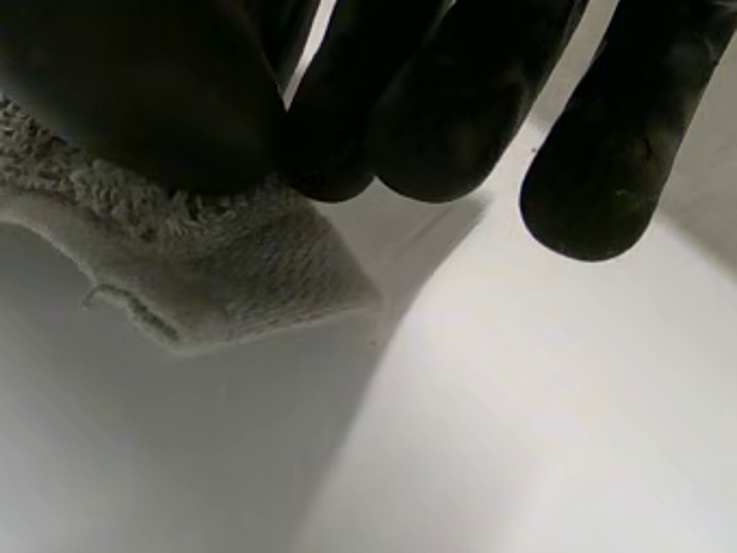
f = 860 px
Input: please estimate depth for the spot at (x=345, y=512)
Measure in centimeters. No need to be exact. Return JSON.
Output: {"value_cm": 26}
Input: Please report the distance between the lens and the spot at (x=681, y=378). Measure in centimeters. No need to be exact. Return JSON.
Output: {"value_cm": 45}
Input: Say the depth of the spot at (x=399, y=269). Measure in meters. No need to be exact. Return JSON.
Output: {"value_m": 0.38}
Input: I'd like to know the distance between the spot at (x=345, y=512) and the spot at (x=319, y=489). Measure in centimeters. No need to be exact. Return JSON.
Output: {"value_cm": 1}
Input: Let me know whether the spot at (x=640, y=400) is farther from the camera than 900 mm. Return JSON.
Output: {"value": false}
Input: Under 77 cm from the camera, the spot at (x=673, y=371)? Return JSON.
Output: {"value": true}
